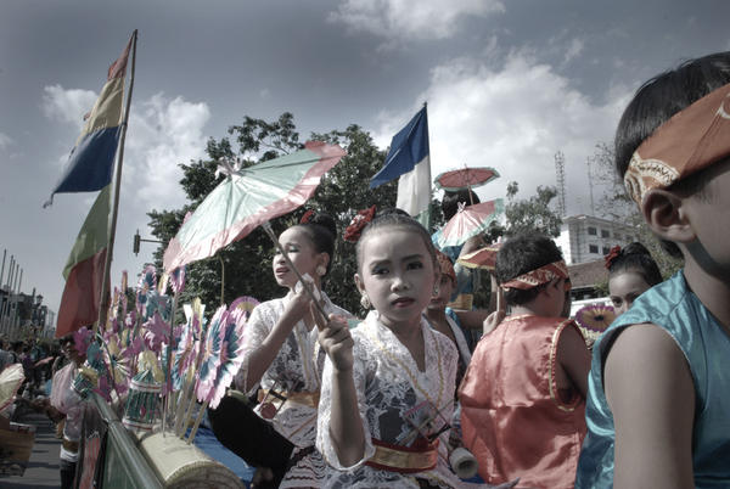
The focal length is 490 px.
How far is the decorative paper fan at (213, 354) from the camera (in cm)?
193.6
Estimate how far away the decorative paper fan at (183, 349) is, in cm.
221.3
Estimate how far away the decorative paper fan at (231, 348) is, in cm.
186.9
